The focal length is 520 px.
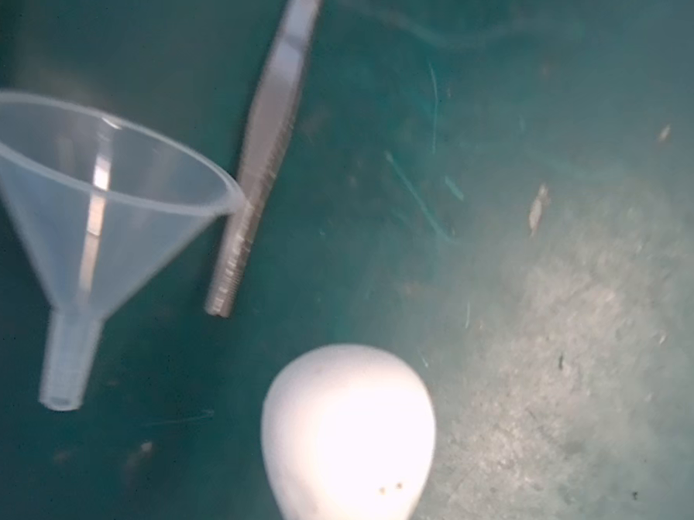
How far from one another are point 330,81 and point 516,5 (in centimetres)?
5.8

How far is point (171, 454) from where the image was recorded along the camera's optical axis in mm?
155

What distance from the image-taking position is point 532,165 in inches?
6.17

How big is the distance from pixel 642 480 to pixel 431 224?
0.323 ft

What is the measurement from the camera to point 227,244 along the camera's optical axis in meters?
0.155

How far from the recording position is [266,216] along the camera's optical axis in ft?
0.510

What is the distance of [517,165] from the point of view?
0.157 m

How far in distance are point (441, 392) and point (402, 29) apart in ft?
0.334

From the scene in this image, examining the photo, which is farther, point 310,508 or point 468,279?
point 468,279

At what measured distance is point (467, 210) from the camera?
0.513 ft

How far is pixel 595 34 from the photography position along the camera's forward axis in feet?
0.515

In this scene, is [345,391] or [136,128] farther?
[136,128]

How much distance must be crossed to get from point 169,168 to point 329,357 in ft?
0.314

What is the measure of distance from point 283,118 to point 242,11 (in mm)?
31

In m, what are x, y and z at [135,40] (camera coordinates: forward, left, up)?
(0.155, 0.062, 0.060)

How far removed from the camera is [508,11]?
0.156 metres

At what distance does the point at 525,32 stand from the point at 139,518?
17.9cm

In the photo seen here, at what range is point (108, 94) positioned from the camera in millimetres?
155

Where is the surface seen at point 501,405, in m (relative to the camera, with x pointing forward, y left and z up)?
(0.157, -0.047, -0.042)

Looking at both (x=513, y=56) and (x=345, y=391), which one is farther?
(x=513, y=56)

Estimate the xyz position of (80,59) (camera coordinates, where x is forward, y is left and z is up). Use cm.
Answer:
(15.4, 7.8, 5.5)
